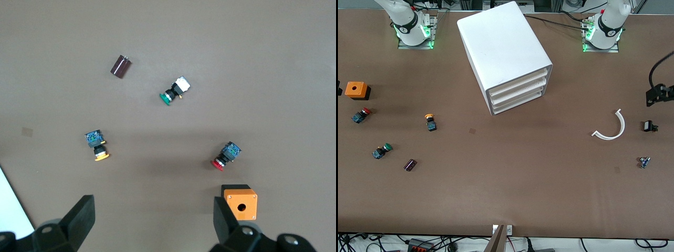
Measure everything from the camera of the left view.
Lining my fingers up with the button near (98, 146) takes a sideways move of 17.5 centimeters left.
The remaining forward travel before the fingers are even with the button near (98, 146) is 37.3 centimeters.
